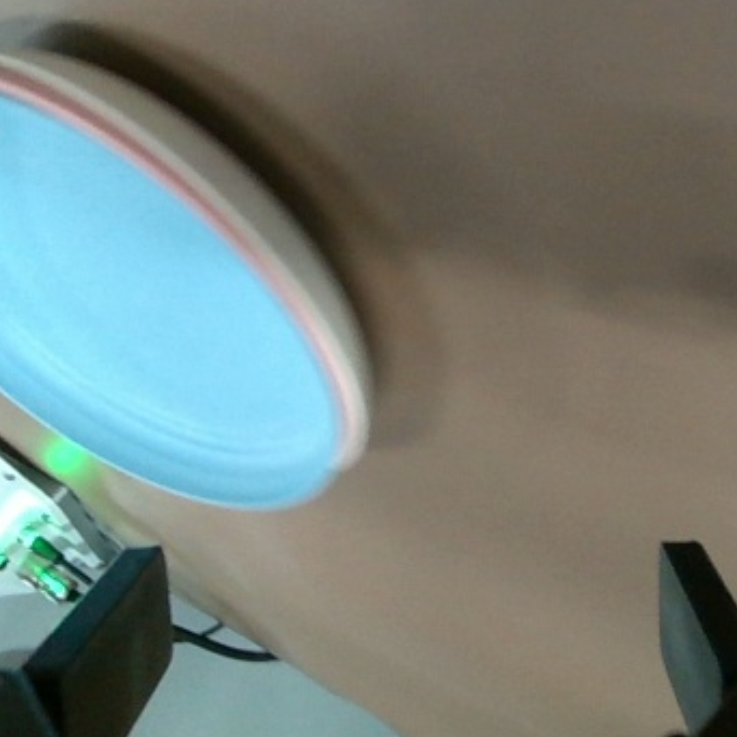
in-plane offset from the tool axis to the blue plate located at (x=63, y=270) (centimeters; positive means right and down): -16, -3
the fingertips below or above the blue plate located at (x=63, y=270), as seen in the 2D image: below
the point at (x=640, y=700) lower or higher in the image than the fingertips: lower
